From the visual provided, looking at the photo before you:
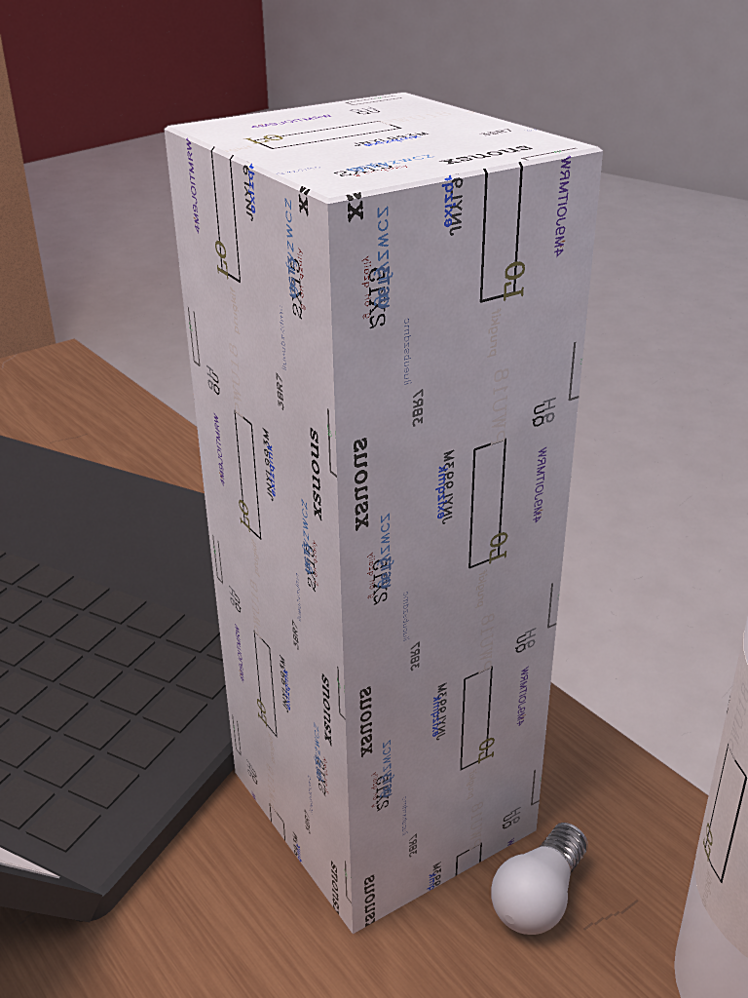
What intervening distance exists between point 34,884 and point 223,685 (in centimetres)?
11.5

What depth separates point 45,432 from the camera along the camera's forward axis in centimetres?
58.0

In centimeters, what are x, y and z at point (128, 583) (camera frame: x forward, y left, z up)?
(44.0, 10.1, -3.5)

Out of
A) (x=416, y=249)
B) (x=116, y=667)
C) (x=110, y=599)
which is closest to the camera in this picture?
(x=416, y=249)

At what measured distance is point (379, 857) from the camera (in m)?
0.300

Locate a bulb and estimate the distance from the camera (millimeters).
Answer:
(539, 881), 300 millimeters

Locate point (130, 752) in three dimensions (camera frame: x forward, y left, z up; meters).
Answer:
(0.356, 0.081, -0.085)

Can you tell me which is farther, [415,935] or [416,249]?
[415,935]

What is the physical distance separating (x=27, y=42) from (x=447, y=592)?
154.41 inches

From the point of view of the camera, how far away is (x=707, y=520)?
5.727ft

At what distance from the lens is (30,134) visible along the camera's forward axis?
3.770 metres

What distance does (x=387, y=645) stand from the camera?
262 mm

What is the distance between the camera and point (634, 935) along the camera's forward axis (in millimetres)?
309

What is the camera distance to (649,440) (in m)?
1.984

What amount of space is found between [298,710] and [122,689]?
0.374 feet

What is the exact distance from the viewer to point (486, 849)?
0.330 meters

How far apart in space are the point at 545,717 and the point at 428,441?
0.115 m

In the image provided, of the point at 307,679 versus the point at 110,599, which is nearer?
the point at 307,679
